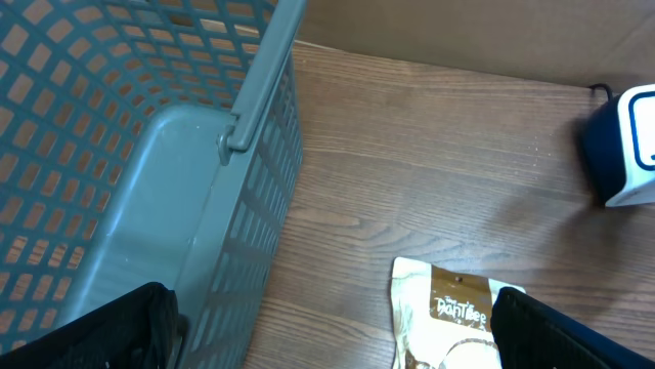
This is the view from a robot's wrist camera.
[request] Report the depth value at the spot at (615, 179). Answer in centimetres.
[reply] around 37.0 centimetres
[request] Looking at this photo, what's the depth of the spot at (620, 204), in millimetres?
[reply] around 396 millimetres
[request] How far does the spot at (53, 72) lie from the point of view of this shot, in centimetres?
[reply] around 30.3 centimetres
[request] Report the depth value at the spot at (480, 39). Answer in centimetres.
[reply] around 43.7 centimetres
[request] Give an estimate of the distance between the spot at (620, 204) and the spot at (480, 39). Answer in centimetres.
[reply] around 26.7 centimetres
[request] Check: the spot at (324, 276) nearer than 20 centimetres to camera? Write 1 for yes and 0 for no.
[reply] 0
